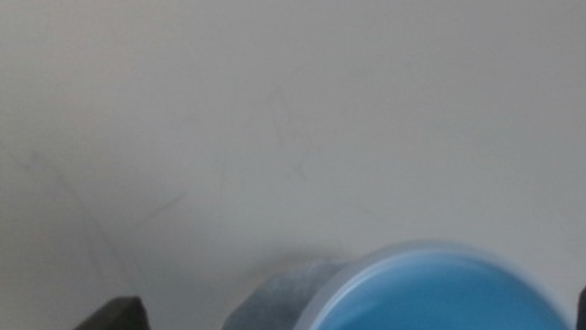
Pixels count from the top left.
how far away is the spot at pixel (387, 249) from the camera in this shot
Depth: 21.8 centimeters.
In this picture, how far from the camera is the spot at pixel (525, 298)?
I'd say 18.5 centimeters.
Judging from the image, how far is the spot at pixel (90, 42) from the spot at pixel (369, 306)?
Just about 12.8 centimeters.
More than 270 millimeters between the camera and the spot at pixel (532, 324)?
No
